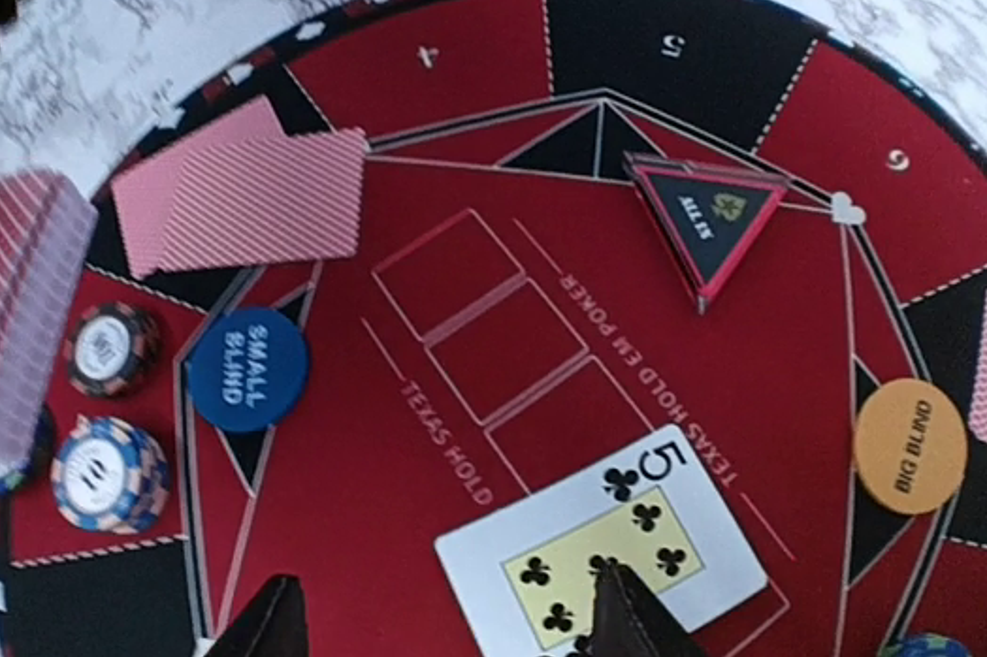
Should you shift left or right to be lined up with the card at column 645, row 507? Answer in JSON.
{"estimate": "right"}

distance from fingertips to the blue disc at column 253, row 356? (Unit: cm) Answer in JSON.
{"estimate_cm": 15.7}

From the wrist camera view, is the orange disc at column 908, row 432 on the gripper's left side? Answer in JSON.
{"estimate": false}

